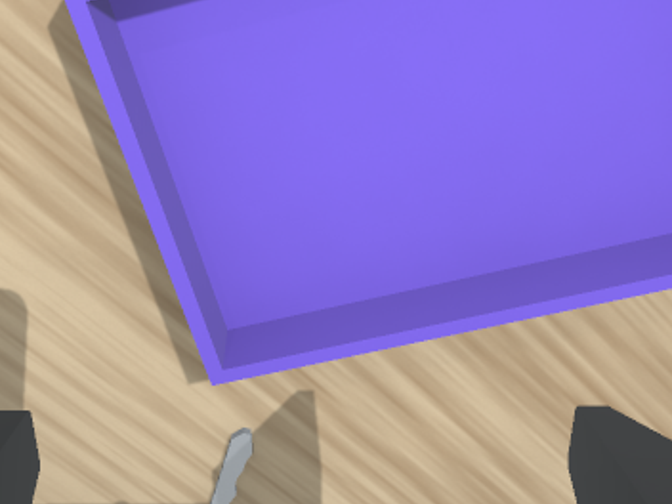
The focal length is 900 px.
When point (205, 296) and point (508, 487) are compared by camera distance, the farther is point (508, 487).
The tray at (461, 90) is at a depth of 7.8 in.
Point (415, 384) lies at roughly 9.6 in from the camera.
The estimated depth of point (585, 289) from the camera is 8.2 in.
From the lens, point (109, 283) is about 8.8 in away.
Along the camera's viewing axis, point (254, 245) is 8.5 in out.
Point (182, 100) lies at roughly 7.7 in from the camera.
